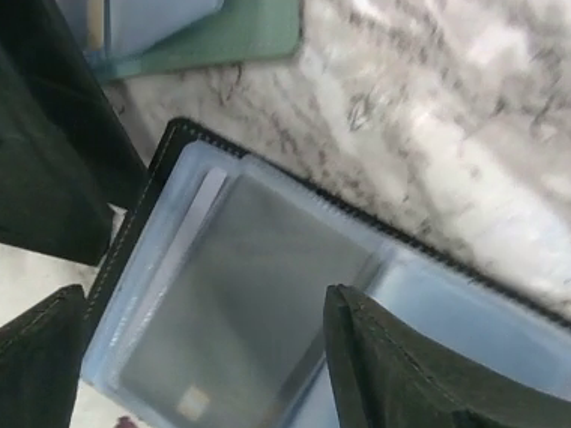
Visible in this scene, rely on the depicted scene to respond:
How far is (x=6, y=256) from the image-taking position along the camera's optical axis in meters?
0.232

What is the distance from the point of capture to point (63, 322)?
0.410 feet

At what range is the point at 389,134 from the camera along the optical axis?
0.194 metres

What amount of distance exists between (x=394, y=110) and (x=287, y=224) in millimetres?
51

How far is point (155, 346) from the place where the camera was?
0.198 m

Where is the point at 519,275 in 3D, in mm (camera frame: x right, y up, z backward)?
(70, -19, -183)

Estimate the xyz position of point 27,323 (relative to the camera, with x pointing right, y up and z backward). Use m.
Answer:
(-0.051, -0.022, -0.113)

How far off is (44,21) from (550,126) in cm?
15.3

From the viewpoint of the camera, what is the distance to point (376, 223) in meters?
0.194

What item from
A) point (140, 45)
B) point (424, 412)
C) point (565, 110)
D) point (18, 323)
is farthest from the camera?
point (140, 45)

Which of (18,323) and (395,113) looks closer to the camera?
(18,323)

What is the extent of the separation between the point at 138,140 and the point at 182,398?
0.095 meters

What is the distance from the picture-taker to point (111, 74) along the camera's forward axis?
21.5 cm

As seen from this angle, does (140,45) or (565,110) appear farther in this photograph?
(140,45)

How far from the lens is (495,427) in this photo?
0.063 m

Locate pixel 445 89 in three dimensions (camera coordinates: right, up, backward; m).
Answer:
(0.050, 0.039, -0.190)

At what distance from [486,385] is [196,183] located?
0.130 m

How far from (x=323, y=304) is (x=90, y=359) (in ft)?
0.289

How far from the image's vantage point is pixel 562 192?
7.12 inches

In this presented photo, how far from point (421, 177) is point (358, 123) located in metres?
0.027

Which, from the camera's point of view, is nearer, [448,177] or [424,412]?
[424,412]

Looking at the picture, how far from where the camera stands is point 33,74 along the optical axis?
0.170m

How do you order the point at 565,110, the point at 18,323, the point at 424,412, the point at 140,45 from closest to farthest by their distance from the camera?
1. the point at 424,412
2. the point at 18,323
3. the point at 565,110
4. the point at 140,45
